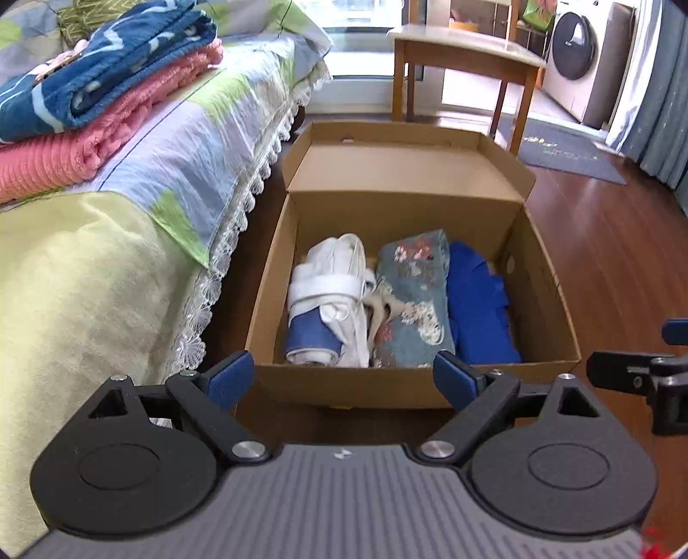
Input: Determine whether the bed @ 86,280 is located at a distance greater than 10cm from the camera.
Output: Yes
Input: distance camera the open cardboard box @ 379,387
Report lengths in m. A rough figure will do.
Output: Estimated at 0.29m.
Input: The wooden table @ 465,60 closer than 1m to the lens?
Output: Yes
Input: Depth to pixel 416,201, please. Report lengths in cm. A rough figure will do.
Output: Around 39cm.
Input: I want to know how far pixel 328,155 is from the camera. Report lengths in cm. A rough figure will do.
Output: I'd estimate 46cm.
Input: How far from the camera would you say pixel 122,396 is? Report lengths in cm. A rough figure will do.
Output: Pixel 122,396 sits about 7cm away.
